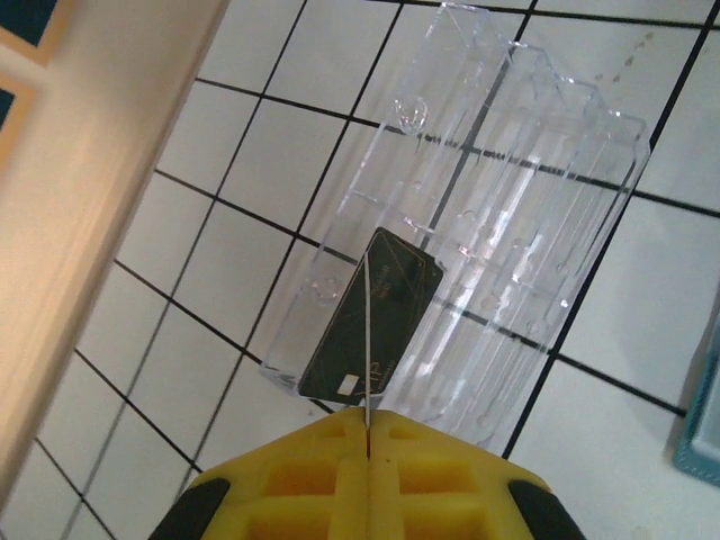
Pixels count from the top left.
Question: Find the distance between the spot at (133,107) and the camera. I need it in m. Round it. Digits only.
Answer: 0.44

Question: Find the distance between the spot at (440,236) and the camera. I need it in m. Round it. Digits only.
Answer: 0.29

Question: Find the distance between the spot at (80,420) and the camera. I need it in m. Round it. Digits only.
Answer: 0.42

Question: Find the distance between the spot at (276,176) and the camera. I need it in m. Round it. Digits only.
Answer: 0.37

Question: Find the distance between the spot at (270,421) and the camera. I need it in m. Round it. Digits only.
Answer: 0.32

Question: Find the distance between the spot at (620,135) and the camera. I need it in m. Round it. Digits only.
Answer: 0.25

